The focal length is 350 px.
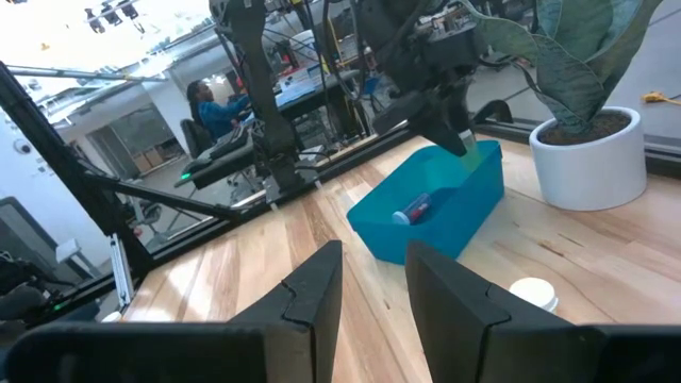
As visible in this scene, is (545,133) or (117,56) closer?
(545,133)

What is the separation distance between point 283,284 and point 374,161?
2.293 feet

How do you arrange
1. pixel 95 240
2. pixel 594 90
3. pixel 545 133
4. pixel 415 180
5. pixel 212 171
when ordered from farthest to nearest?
1. pixel 95 240
2. pixel 212 171
3. pixel 415 180
4. pixel 545 133
5. pixel 594 90

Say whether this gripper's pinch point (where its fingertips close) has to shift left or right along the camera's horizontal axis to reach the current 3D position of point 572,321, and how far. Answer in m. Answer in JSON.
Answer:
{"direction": "right", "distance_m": 0.163}

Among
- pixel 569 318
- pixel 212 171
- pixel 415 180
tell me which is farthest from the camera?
pixel 212 171

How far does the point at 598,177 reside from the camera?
32.4 cm

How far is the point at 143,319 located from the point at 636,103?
10.047 feet

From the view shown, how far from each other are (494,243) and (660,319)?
0.15 m

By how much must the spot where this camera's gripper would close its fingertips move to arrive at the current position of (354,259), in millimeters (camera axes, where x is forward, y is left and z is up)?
(341, -7, -67)

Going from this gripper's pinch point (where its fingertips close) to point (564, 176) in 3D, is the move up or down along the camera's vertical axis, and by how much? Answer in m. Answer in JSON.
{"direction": "up", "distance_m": 0.036}

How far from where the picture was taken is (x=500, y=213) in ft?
1.33

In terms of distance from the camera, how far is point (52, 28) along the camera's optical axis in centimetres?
327.3

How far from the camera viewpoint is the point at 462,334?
0.223 ft

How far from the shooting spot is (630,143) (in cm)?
30.9

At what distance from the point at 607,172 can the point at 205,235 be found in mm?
716

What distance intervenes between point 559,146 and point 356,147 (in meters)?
0.54

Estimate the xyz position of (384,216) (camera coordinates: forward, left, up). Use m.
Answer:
(0.453, -0.056, -0.030)

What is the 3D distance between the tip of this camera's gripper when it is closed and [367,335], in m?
0.25

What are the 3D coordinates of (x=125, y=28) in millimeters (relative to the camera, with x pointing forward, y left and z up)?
(3415, 2161, 1648)

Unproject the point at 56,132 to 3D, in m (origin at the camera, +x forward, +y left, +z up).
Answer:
(0.661, 0.550, 0.118)

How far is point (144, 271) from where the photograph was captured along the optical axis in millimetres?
748

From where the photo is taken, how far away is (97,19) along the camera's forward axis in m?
3.33

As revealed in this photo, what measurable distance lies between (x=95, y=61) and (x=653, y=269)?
436.0 cm

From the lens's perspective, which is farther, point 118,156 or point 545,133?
point 118,156

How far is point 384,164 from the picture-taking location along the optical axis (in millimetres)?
714

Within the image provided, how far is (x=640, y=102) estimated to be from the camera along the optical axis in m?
2.34

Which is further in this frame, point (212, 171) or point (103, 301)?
point (212, 171)
